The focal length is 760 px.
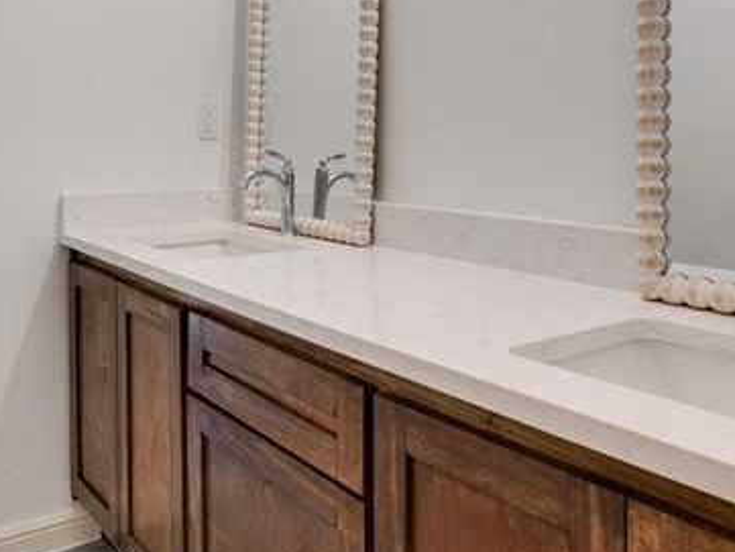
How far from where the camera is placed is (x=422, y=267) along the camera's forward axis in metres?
1.63

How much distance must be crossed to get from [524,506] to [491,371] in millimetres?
142

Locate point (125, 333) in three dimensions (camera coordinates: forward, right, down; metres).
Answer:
(1.76, -0.57, 0.12)

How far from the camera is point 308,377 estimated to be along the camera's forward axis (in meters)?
1.19

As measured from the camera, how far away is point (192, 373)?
151cm

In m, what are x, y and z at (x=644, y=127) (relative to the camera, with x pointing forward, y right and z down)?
(1.32, 0.46, -0.26)

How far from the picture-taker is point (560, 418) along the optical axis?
0.83m

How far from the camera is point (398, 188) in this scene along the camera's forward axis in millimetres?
1861

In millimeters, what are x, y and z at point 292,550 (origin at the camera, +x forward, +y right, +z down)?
(1274, -127, 415)

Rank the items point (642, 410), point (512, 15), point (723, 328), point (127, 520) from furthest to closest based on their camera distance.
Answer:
point (127, 520), point (512, 15), point (723, 328), point (642, 410)

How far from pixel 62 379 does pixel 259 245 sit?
0.67 meters

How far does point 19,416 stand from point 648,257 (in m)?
1.64

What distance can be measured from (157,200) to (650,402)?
1.65 meters

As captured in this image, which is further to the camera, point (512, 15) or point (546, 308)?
point (512, 15)

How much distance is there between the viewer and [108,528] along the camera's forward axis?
6.46 ft

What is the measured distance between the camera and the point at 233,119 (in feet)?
7.64

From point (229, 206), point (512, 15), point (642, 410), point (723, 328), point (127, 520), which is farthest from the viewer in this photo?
point (229, 206)

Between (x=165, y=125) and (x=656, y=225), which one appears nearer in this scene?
(x=656, y=225)

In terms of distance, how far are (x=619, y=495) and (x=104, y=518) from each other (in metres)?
1.53

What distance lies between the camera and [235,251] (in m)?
2.13

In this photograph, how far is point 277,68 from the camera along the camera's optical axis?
2153mm

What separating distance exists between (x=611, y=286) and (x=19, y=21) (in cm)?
158

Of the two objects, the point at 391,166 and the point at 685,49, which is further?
the point at 391,166
